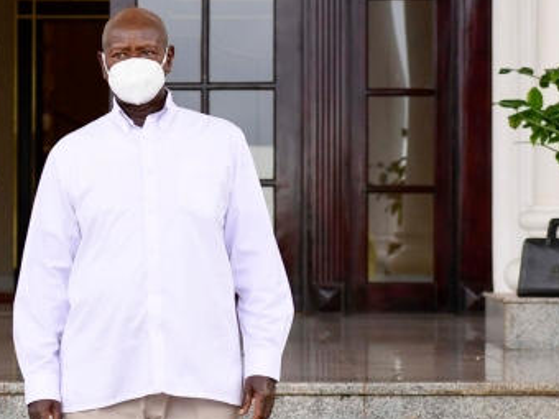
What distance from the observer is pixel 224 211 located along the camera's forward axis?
2.88 m

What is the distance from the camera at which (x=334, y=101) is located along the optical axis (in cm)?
863

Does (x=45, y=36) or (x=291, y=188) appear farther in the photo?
(x=45, y=36)

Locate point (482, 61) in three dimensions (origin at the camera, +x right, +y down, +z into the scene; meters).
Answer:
(1.08, -0.79, 8.60)

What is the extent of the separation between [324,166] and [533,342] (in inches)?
96.7

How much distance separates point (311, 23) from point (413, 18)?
564 mm

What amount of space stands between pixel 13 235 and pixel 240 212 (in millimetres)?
11663

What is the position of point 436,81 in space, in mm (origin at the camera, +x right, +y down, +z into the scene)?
(848, -693, 8702)

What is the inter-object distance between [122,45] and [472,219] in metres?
6.02

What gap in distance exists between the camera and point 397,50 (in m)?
8.73

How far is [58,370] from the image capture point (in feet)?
9.37

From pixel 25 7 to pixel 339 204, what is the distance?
683 cm

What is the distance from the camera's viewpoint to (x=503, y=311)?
6533 millimetres

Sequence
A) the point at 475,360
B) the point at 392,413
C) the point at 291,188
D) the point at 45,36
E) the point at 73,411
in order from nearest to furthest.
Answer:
the point at 73,411 → the point at 392,413 → the point at 475,360 → the point at 291,188 → the point at 45,36

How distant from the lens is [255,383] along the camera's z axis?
285 centimetres

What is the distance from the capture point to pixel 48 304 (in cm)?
285

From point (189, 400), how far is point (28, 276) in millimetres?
368

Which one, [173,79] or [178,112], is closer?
[178,112]

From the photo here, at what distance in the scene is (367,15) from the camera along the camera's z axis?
8.68 meters

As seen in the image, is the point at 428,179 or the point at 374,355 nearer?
the point at 374,355

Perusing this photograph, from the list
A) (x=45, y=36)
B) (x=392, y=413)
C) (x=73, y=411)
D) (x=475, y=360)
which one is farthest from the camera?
(x=45, y=36)

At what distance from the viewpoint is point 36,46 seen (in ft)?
48.1

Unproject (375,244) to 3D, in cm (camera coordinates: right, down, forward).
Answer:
(52, 19, 874)
